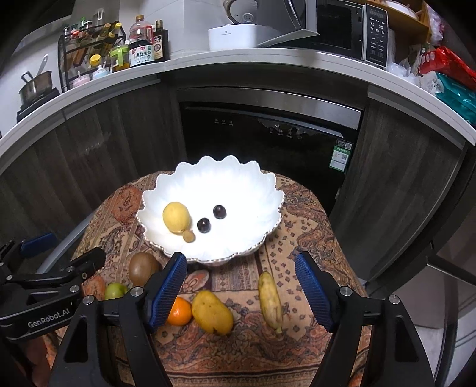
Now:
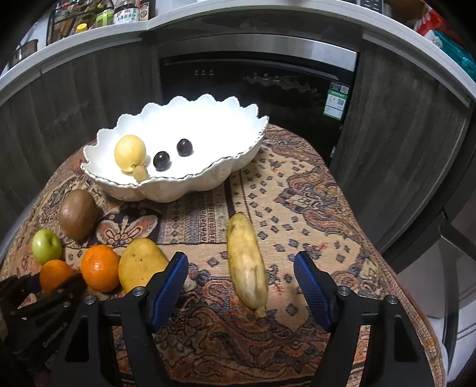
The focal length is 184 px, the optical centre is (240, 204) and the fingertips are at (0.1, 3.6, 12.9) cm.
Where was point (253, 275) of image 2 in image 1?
[275, 311]
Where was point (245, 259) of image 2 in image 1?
[271, 303]
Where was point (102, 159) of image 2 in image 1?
[154, 223]
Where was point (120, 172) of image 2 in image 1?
[169, 232]
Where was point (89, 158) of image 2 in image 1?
[144, 225]
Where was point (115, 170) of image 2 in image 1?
[166, 231]
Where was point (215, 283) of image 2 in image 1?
[252, 314]
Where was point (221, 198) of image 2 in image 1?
[251, 257]
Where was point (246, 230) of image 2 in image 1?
[271, 285]
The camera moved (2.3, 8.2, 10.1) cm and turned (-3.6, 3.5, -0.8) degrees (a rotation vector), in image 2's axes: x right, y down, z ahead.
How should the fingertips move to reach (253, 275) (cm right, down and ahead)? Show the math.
Match in image 1: (275, 311)
Lens distortion: too large to triangulate
Estimated depth: about 13.6 cm
Right of the camera: about 1.0 cm
Down from the camera: about 5.5 cm
Offset = (right, down, depth) - fingertips = (1.0, 5.5, 13.6) - (0.1, 3.6, 12.9) = (0.9, 1.9, 0.7) cm
If I closed now, would that point be between the fingertips? no
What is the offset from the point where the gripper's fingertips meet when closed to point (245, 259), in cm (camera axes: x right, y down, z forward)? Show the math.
Match in image 1: (271, 303)
Lens distortion: too large to triangulate
Estimated depth: about 14.4 cm
Right of the camera = (x - centre x) * depth / focal length = (245 - 240) * 14.4 / 184 = 0.4 cm
Down from the camera = (y - centre y) * depth / focal length = (259 - 204) * 14.4 / 184 = 4.3 cm
Offset = (right, down, depth) - fingertips = (0.4, 4.3, 14.4) - (0.1, 3.6, 12.9) = (0.3, 0.7, 1.5) cm
If I closed now, would that point be between the fingertips? maybe
